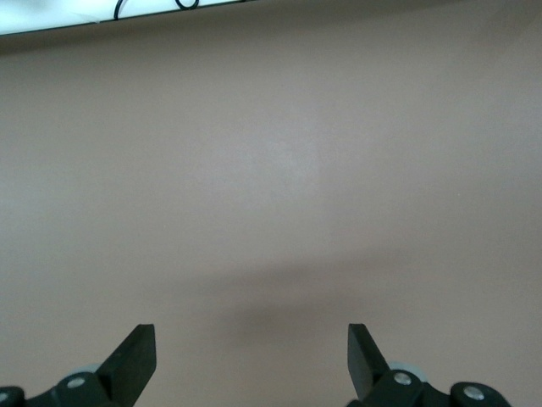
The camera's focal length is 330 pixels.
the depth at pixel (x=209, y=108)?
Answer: Looks like 54.8 cm.
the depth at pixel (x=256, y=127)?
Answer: Looks like 54.7 cm.
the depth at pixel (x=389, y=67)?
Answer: Looks like 53.6 cm.
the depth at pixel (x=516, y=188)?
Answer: Looks like 53.1 cm.
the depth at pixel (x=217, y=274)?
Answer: Looks like 55.5 cm.
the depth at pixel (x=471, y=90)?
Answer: Looks like 53.3 cm.
